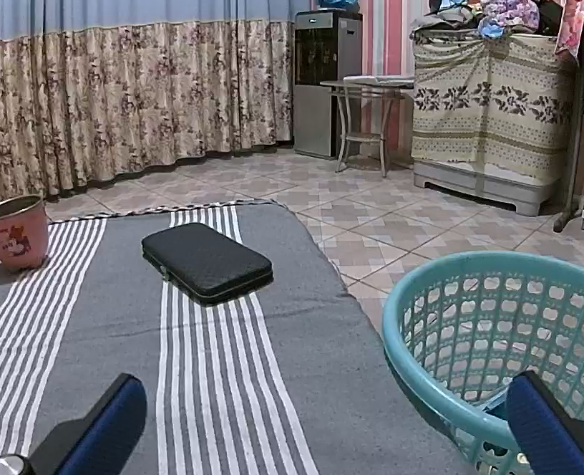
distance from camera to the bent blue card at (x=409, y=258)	Not visible
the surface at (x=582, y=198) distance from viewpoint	186.5 cm
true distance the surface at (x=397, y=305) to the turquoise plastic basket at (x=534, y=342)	19.6 cm
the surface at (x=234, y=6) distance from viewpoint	266.0 cm
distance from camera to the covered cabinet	188.1 cm
